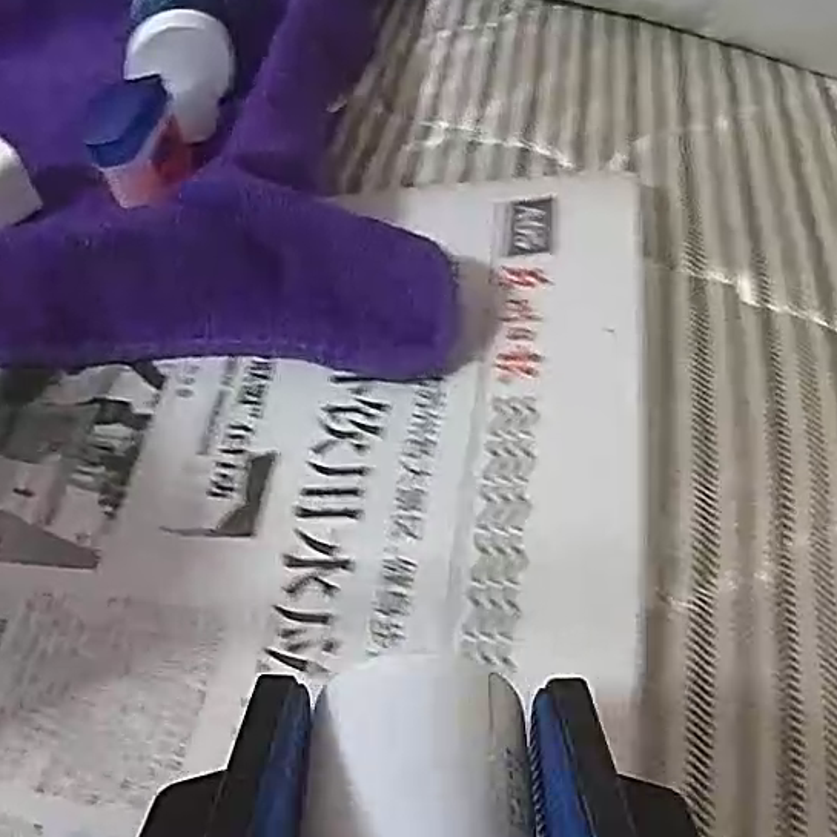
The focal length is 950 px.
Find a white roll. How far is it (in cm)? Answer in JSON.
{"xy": [415, 823], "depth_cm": 9.5}
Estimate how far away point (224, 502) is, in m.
0.204
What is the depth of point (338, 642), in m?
0.177
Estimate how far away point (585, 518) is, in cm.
18.2
